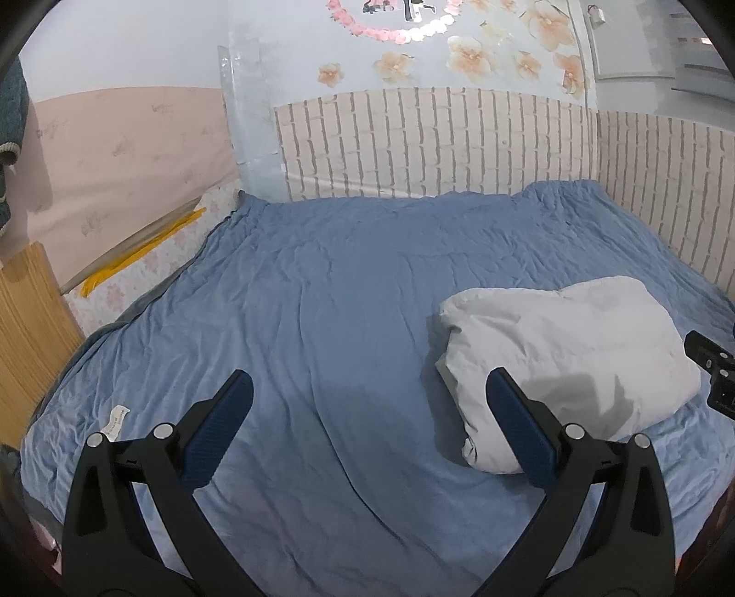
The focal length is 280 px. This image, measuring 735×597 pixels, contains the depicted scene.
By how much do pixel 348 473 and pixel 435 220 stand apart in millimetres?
953

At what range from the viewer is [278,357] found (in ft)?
1.773

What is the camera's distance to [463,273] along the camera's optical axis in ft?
2.382

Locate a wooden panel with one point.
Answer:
(28, 321)

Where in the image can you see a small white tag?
(115, 420)

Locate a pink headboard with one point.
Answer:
[115, 174]

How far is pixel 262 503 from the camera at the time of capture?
0.295 m

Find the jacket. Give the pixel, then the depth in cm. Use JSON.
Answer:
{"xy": [565, 357], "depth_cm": 30.8}

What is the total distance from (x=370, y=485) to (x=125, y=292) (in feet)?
2.962

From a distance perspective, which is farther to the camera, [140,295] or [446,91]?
[446,91]

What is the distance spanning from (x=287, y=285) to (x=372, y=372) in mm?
389

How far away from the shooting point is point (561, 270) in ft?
2.249

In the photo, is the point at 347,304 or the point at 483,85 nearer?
the point at 347,304

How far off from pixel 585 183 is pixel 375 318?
4.606ft

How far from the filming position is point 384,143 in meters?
1.324

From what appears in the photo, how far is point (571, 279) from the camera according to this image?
639 mm

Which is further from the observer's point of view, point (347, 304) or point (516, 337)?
point (347, 304)

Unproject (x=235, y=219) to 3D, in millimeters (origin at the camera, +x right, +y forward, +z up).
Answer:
(-623, 1255, 389)

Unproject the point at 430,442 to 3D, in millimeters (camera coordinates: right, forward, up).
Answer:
(92, 374, -202)

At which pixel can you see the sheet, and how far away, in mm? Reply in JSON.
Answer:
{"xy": [322, 321], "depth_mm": 636}

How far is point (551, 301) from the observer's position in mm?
372

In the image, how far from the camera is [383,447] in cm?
37.7
